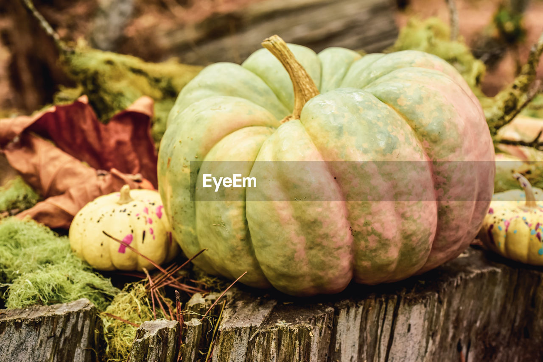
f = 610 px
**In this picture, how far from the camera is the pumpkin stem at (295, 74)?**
Approx. 48.6 centimeters

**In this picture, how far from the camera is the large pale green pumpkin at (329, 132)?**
Approx. 42.4 centimeters

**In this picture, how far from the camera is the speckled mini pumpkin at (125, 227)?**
Approx. 50.2 centimeters

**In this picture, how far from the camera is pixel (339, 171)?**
Approx. 42.3 centimeters

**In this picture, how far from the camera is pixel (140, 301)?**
Approx. 48.9 centimeters

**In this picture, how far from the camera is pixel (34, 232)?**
Approx. 53.8 centimeters

